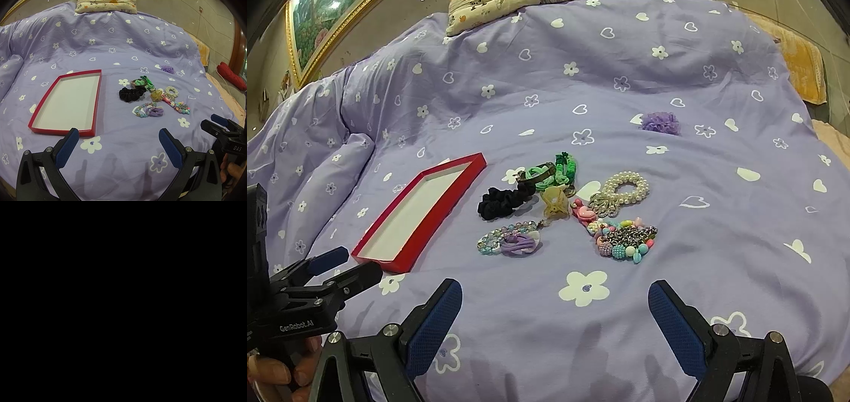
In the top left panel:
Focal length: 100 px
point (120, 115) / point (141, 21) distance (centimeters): 67.1
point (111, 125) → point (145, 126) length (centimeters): 8.1
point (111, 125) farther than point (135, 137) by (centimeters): 3.5
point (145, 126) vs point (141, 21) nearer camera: point (145, 126)
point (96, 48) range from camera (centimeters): 51.4
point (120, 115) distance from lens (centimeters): 24.4
